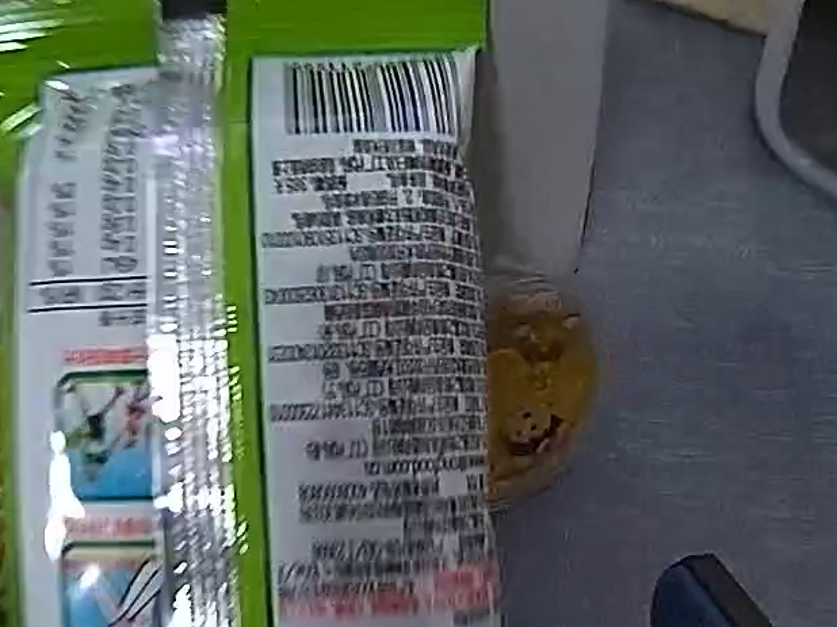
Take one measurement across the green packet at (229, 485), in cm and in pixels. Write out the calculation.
True span ≈ 6.3 cm
Edge pixels: (5, 496), (485, 473)
Apparent span = √((485 - 5)² + (496 - 473)²) = 481 px
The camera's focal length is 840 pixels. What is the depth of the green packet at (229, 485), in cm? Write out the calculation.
Distance = focal length · true span / apparent span = 840 · 6.3 / 481 = 11.0 cm
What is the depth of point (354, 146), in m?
0.11
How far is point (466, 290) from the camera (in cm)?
10.9
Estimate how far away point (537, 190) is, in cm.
15.4
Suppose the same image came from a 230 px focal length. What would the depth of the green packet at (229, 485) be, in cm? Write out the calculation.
Distance = focal length · true span / apparent span = 230 · 6.3 / 481 = 3.0 cm
